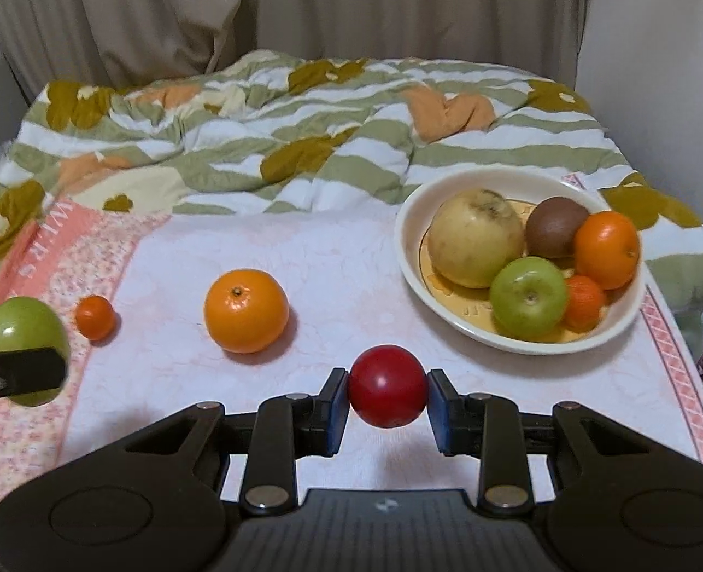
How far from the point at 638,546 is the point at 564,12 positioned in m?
1.445

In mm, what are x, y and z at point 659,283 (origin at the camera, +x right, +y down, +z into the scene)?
(406, -2, 429)

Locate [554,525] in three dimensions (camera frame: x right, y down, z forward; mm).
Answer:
(28, 35, 46)

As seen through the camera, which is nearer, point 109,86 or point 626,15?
point 626,15

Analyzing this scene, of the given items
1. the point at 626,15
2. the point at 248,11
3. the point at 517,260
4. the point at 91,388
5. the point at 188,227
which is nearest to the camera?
the point at 517,260

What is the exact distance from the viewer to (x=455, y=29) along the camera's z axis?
116.5 cm

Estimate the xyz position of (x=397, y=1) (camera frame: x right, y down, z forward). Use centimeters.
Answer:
(13.0, -92.8, 109.3)

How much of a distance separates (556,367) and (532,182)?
0.591 feet

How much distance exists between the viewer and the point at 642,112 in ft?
2.585

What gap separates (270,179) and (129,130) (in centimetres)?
47.2

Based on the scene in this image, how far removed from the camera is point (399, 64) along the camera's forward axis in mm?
1090

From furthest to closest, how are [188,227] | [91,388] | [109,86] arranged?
1. [109,86]
2. [188,227]
3. [91,388]

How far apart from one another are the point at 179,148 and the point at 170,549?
0.975m

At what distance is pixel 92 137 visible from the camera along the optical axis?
0.851m

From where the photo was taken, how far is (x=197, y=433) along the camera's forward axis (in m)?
0.081

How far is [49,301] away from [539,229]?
18.06 inches

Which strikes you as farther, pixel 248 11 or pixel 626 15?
pixel 248 11

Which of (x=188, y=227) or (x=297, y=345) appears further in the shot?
(x=188, y=227)

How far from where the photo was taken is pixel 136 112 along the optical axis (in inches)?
35.06

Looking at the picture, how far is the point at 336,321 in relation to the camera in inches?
11.47

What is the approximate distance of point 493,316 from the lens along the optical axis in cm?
27.5

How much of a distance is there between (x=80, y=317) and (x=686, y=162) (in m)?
1.085

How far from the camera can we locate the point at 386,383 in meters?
0.129
